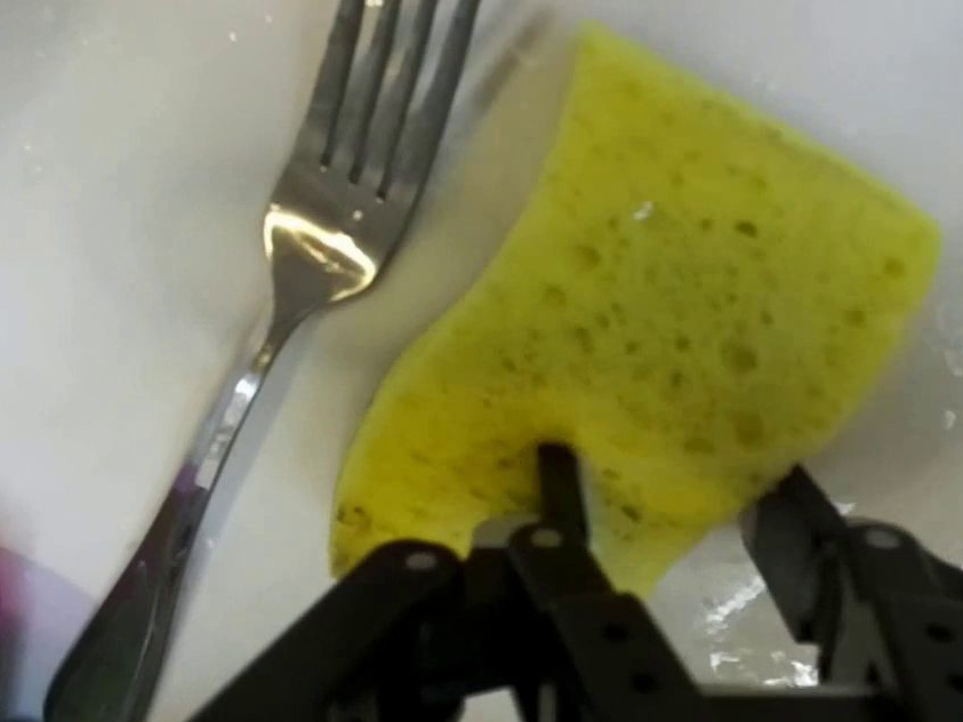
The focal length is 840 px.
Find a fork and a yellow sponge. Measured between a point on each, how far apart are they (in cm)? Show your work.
Fork: at (351, 181), depth ≈ 16.4 cm
Yellow sponge: at (671, 333), depth ≈ 15.1 cm
Difference in the image plane ≈ 6.8 cm
Depth difference = 16.4 − 15.1 = 1.3 cm
Distance = √(difference in the image plane² + depth difference²) = √(6.8² + 1.3²) = 6.9 cm
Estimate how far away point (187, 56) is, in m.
0.162
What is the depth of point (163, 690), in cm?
20.9
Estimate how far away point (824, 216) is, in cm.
14.4
